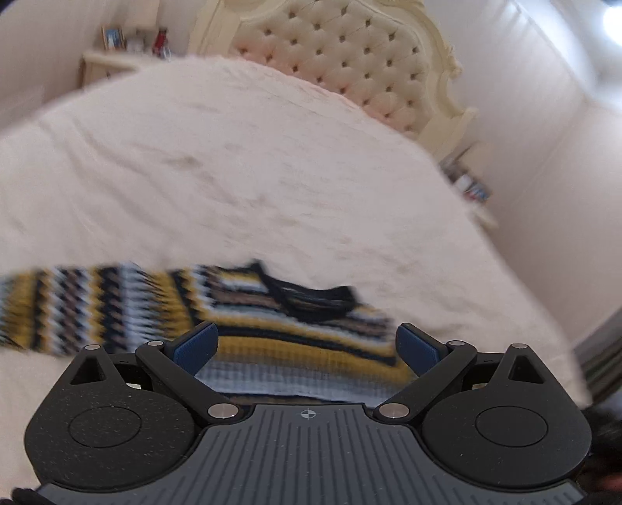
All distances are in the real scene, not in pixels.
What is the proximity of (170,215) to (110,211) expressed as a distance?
0.106 meters

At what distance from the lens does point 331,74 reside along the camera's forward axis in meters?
1.358

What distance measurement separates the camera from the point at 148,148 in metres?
0.524

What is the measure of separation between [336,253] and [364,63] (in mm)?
1321

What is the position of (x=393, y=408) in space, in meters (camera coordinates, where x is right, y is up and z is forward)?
(0.021, -0.036, 0.061)

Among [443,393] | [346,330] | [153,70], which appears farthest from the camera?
[153,70]

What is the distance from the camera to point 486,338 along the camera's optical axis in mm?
568

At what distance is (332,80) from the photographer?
138.6 centimetres

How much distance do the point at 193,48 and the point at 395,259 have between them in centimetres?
156.1

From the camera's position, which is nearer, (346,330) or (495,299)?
(346,330)

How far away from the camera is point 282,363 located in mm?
378

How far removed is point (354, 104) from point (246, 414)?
5.449 feet

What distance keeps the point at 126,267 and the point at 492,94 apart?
2030 mm

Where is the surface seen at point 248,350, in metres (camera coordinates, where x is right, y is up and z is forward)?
(-0.080, -0.121, 0.369)

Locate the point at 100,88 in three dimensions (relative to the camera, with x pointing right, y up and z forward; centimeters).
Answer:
(-64.1, 52.7, 59.1)

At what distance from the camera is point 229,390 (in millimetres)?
318

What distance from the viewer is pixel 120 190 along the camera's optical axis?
418 millimetres

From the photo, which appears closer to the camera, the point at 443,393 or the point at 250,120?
the point at 443,393

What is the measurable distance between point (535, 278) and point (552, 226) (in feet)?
1.214

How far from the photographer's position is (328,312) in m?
0.475

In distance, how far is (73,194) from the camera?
357mm

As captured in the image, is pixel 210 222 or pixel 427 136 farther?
pixel 427 136

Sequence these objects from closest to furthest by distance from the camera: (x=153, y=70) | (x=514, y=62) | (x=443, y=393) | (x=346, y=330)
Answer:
(x=443, y=393) < (x=346, y=330) < (x=153, y=70) < (x=514, y=62)
